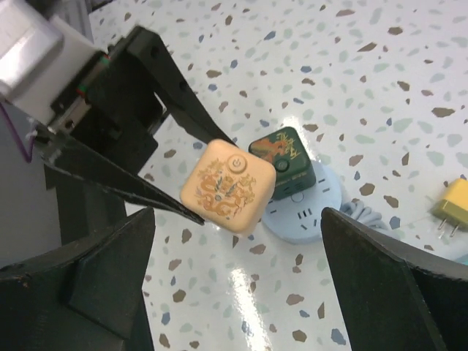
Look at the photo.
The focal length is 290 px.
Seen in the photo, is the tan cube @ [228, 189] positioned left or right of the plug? Left
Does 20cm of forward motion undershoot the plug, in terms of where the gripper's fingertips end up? No
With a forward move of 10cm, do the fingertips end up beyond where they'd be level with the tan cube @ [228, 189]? Yes
